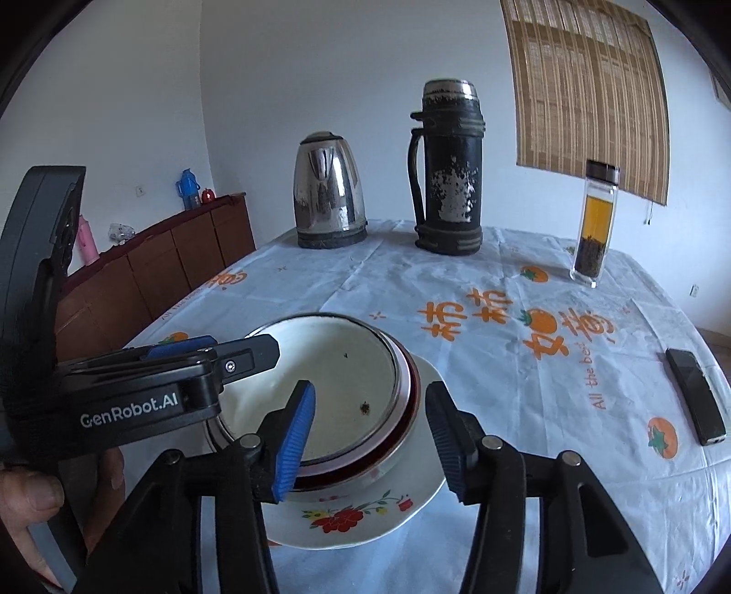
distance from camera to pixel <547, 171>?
1.286 m
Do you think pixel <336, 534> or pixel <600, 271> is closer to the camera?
pixel <336, 534>
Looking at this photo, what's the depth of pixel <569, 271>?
0.424 m
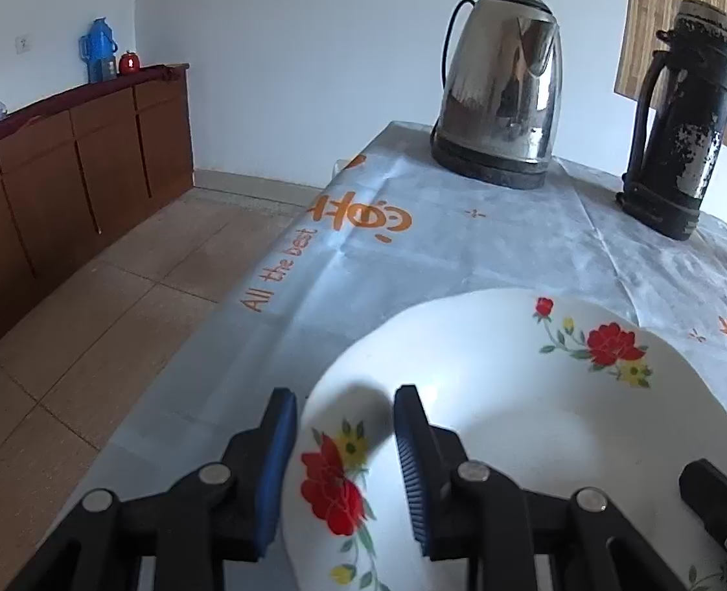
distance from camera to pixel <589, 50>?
1.228 m
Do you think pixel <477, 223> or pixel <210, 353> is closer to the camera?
pixel <210, 353>
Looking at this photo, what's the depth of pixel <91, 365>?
1.113 m
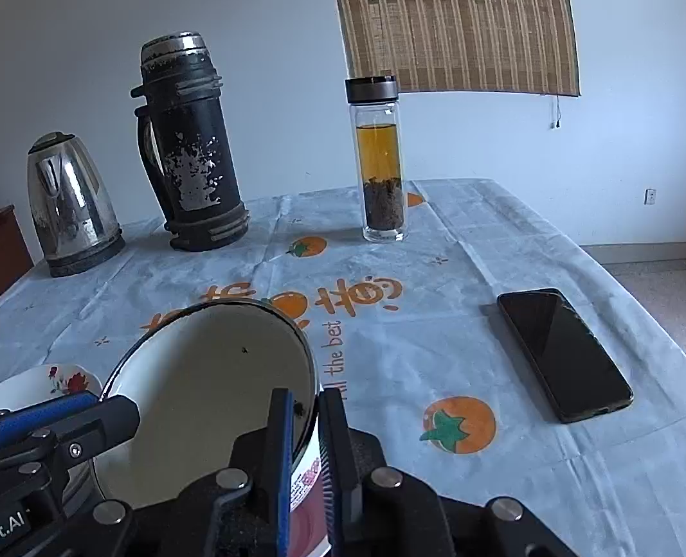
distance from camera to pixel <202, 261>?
0.534 m
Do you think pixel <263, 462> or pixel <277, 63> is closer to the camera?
pixel <263, 462>
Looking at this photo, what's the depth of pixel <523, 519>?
0.064 m
